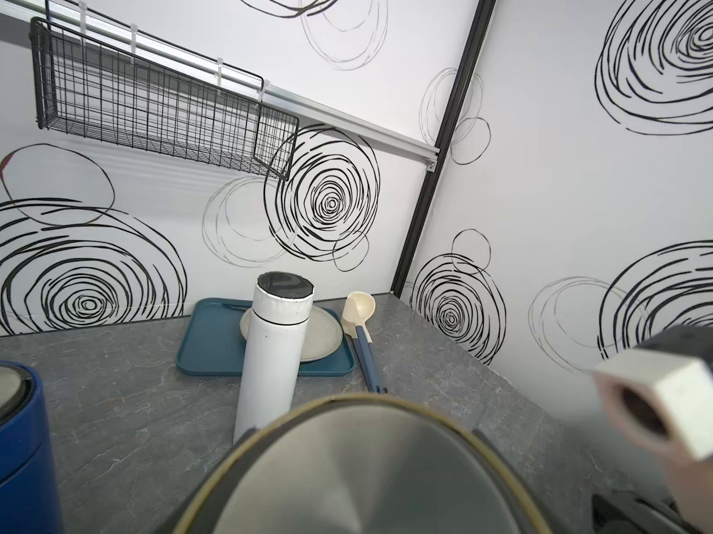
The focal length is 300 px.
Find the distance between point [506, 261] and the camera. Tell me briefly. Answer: I'd say 734 mm.
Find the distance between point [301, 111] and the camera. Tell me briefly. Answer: I'd say 584 mm.
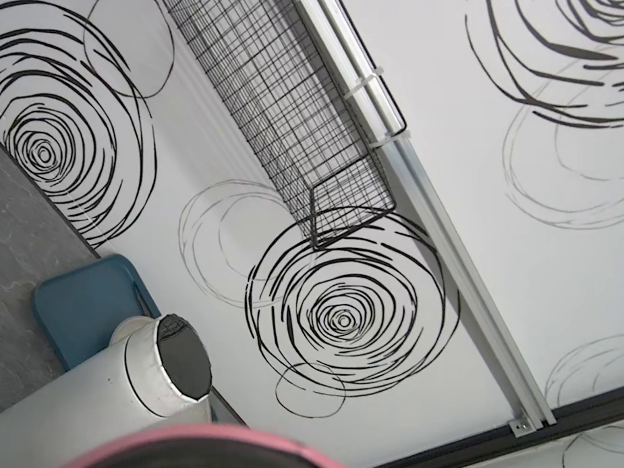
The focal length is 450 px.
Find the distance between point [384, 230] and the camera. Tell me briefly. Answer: I'd say 674 mm.
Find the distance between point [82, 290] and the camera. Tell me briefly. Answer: I'd say 543 mm.
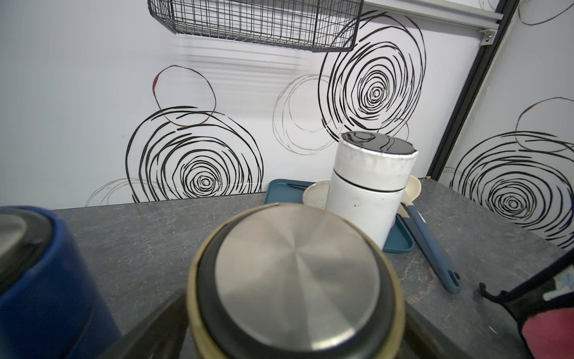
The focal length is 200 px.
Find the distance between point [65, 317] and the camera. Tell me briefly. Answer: I'd say 63 mm.
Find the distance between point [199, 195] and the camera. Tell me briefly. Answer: I'd say 524 mm.
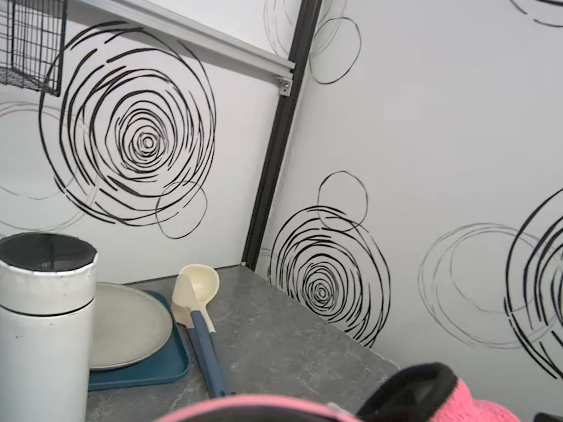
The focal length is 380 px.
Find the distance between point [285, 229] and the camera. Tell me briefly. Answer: I'd say 892 mm.
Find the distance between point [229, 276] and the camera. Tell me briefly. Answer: I'd say 813 mm.
